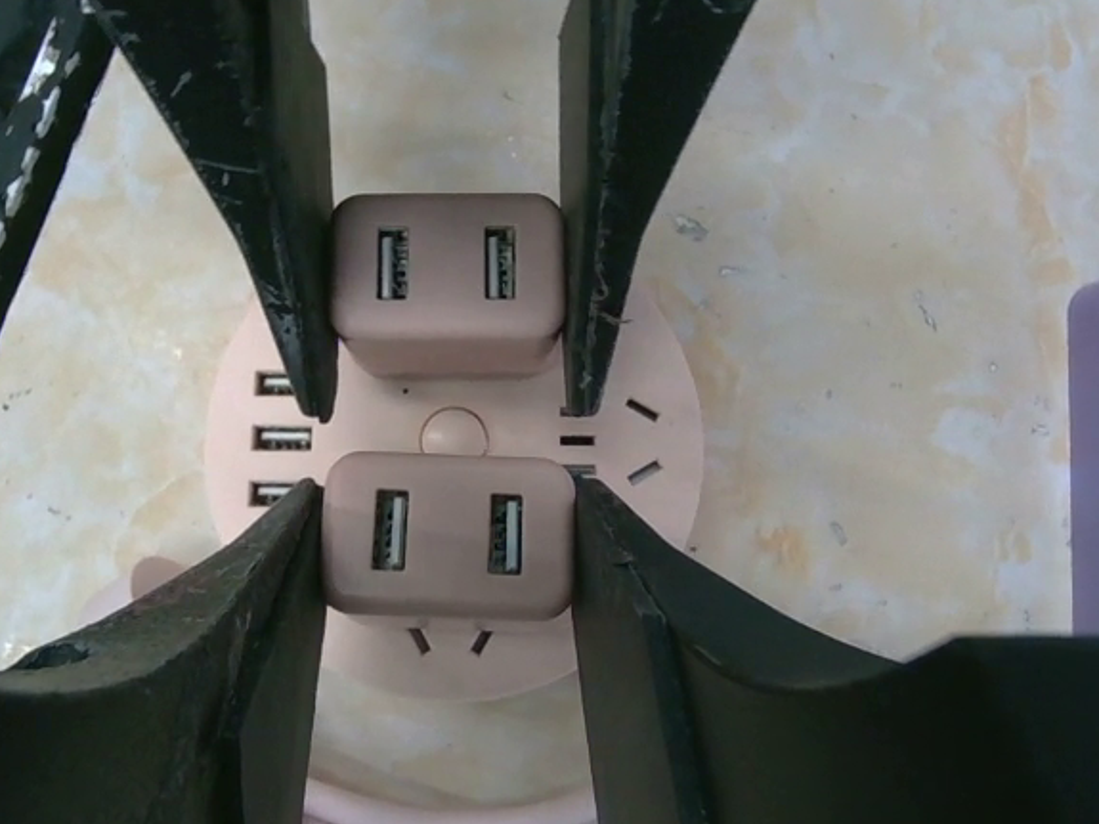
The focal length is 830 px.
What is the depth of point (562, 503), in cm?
13.1
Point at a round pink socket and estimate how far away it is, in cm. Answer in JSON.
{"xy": [633, 444], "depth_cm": 17.8}
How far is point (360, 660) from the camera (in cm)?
17.9
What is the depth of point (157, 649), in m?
0.074
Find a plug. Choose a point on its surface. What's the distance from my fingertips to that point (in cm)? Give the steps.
Where the fingertips would meet: at (458, 496), depth ≈ 14.9 cm
Plug: at (448, 260), depth ≈ 13.8 cm
Forward = object depth - fingertip depth = 13.8 - 14.9 = -1.1 cm
Right of the fingertips ≈ -0.1 cm
Down from the fingertips ≈ -4.1 cm
Total distance = sqrt(forward^2 + right^2 + down^2) = sqrt((-1.1)^2 + (-0.1)^2 + (-4.1)^2) = 4.2 cm
